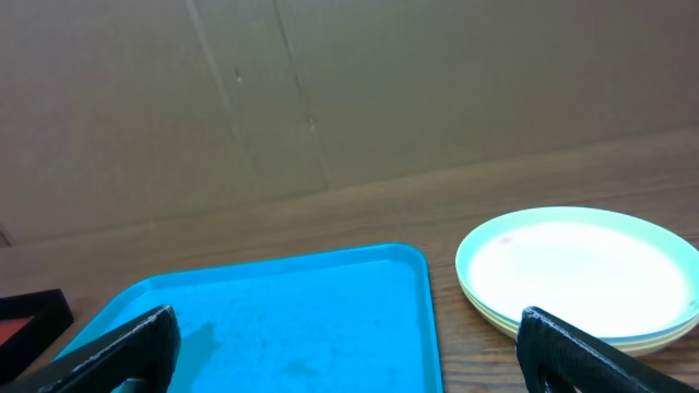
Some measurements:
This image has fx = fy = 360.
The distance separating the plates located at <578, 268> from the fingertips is 12 in.
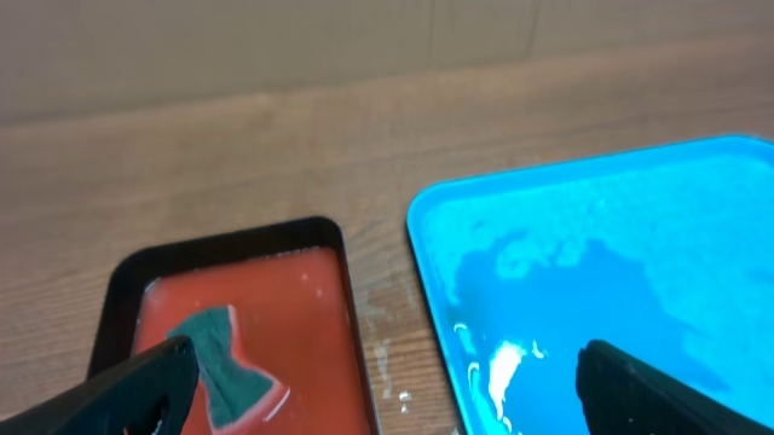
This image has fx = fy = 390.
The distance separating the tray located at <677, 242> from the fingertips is 15 in.
